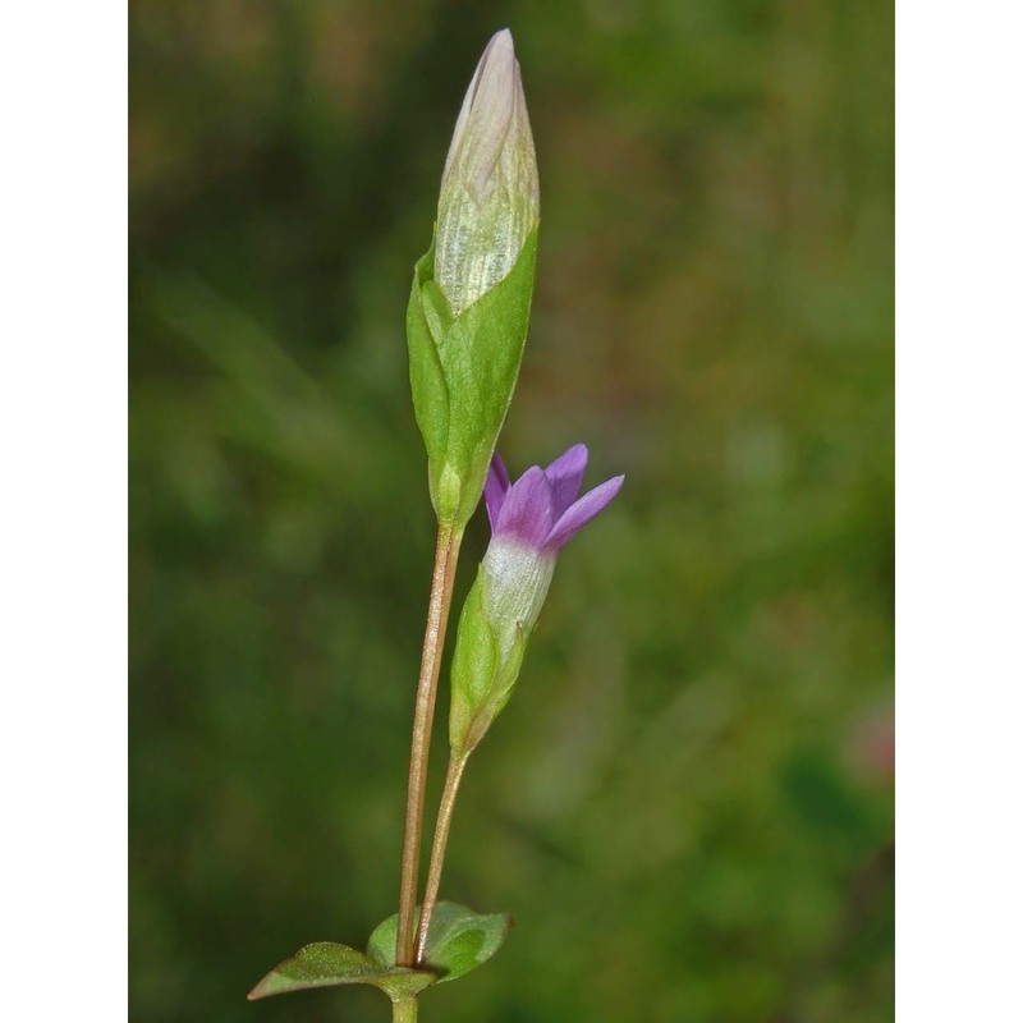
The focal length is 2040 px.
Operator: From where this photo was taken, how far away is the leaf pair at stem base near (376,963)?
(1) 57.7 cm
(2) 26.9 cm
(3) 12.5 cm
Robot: (3) 12.5 cm
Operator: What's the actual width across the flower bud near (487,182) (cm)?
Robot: 0.6 cm
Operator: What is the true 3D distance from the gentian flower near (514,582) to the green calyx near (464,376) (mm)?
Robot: 14 mm
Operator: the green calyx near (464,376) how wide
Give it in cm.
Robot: 0.6 cm
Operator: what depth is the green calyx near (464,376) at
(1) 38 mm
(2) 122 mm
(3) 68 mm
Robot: (2) 122 mm
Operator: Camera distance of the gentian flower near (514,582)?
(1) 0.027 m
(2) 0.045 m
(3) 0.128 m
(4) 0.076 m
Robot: (3) 0.128 m
